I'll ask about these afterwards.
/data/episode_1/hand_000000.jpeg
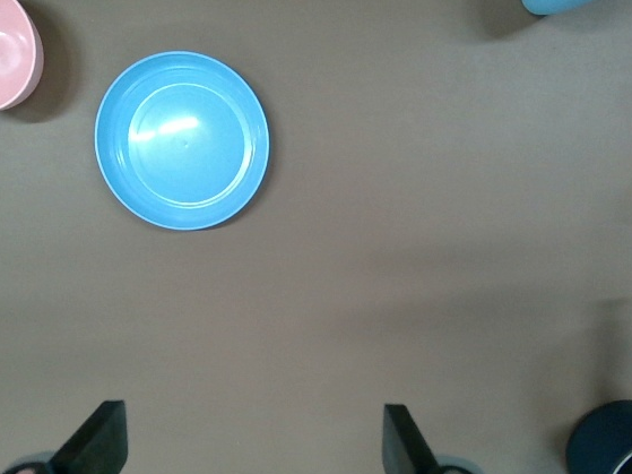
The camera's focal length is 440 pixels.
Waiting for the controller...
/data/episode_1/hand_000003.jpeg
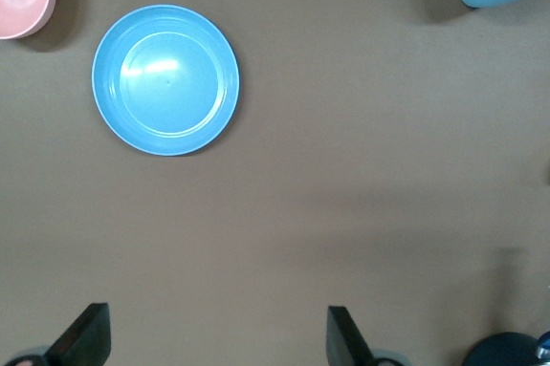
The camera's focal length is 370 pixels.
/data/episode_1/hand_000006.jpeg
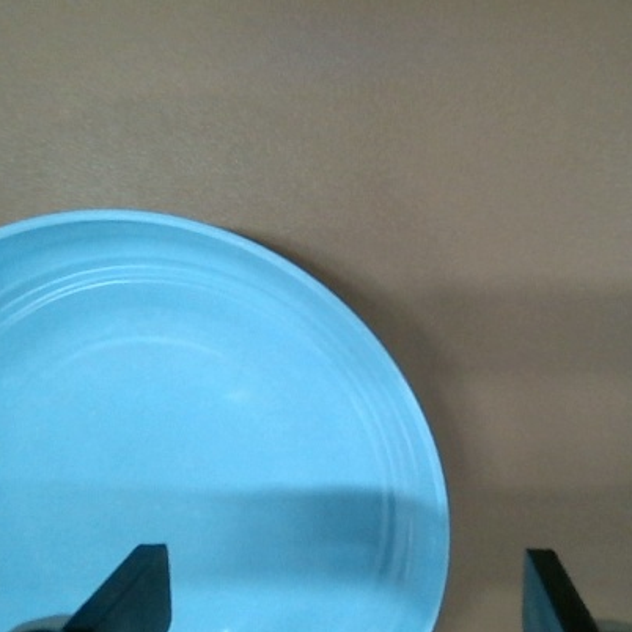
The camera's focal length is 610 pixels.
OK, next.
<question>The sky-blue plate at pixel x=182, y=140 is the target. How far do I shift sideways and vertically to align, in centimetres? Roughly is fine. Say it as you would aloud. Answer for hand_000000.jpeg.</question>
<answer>left by eleven centimetres and up by fifteen centimetres</answer>
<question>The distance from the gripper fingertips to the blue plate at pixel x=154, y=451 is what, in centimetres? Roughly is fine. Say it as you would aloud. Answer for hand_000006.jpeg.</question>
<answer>eight centimetres</answer>
